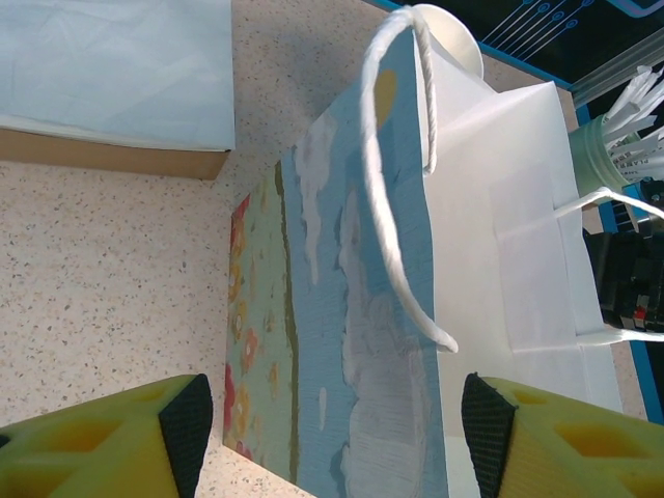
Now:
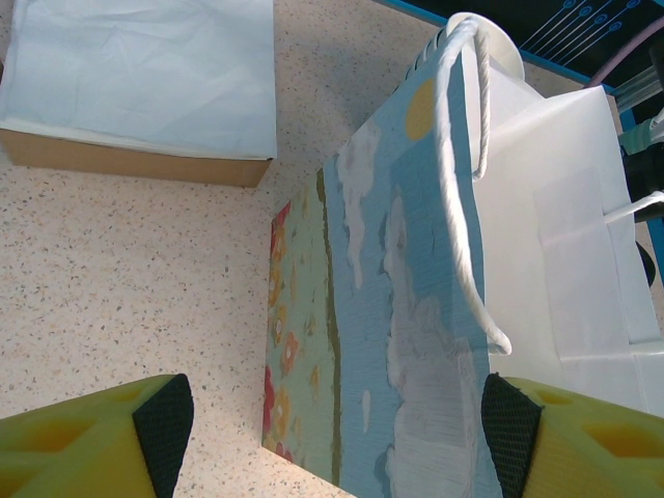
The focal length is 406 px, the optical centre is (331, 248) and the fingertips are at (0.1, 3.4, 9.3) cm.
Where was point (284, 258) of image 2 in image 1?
[244, 253]
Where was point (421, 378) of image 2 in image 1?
[374, 375]
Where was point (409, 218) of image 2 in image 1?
[363, 213]
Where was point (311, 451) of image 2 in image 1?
[270, 450]
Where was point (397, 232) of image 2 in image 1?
[352, 228]
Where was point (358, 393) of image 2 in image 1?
[315, 391]
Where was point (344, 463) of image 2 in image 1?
[302, 461]
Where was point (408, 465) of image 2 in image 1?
[362, 463]
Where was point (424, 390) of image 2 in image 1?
[377, 388]
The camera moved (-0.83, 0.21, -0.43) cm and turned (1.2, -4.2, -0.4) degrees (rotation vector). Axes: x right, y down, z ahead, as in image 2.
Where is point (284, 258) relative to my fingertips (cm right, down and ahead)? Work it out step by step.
Same point in image 1: (244, 253)
Lens distortion: small
Without the rotation = (244, 253) rotated by (-1.2, 4.2, 0.4) degrees = (275, 261)
Parallax in x = 275 - 284 = -9 px, too small to triangulate
Estimated depth ~ 35.6 cm
Right of the camera = (x - centre x) * depth / focal length = (284 - 331) * 35.6 / 406 = -4.1 cm
Down from the camera = (y - centre y) * depth / focal length = (258 - 248) * 35.6 / 406 = 0.9 cm
From the fingertips = (right, down, depth) - fingertips = (-4.1, 0.9, 35.6) - (0.1, 3.4, 9.3) = (-4.2, -2.5, 26.3) cm
Between the fingers? no
